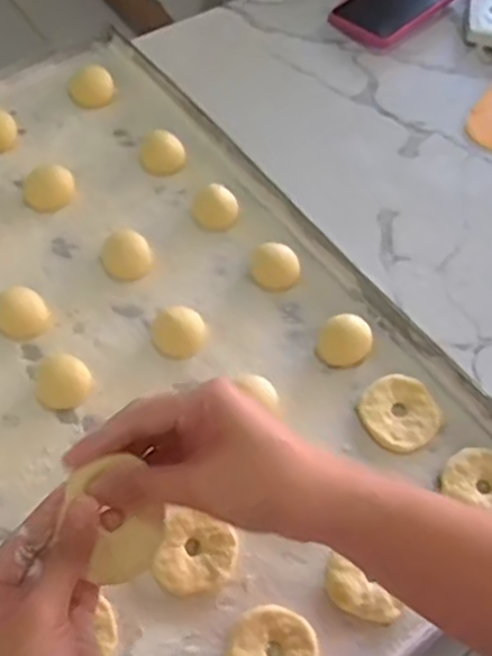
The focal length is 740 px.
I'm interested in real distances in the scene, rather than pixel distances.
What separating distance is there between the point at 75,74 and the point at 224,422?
49.3cm

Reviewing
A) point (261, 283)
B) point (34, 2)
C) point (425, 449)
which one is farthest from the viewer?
point (34, 2)

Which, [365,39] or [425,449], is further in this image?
[365,39]

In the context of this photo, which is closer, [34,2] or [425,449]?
[425,449]

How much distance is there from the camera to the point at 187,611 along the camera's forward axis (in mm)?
478

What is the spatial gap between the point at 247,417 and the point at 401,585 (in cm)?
11.1

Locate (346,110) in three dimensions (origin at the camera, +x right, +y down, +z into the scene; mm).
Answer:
(98, -216, 762)

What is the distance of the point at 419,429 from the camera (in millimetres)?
559

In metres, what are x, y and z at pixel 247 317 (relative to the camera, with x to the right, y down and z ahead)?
(0.000, -0.008, 0.610)

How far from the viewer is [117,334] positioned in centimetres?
58.5

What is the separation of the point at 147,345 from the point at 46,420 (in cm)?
9.9

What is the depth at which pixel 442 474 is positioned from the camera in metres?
0.553

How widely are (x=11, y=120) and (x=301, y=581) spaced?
47.4 cm

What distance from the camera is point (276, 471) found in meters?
0.344

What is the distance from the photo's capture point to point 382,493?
0.344 metres

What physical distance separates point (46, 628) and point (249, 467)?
0.382 ft

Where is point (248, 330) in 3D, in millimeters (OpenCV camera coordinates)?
(1, 3, 604)

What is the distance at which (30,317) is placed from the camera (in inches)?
22.34

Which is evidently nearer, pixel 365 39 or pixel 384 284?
pixel 384 284

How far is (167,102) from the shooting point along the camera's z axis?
71.2cm

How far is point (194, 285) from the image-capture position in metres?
0.617

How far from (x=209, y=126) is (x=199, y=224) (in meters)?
0.110

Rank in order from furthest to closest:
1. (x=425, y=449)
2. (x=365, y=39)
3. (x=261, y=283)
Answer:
(x=365, y=39) → (x=261, y=283) → (x=425, y=449)
